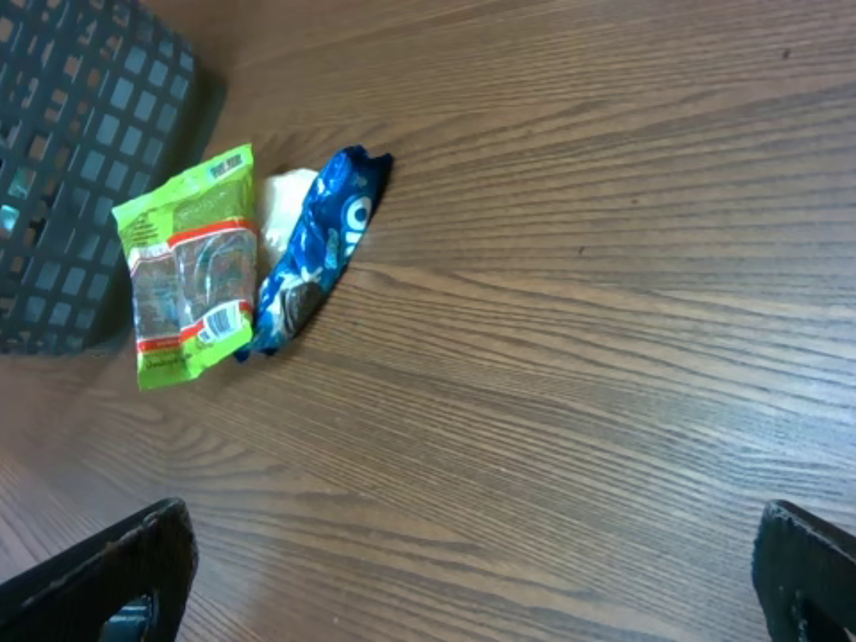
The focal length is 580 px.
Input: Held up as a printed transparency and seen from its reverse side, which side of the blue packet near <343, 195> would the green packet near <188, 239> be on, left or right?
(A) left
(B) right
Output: B
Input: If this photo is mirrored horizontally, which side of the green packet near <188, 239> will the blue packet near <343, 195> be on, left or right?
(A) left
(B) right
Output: A
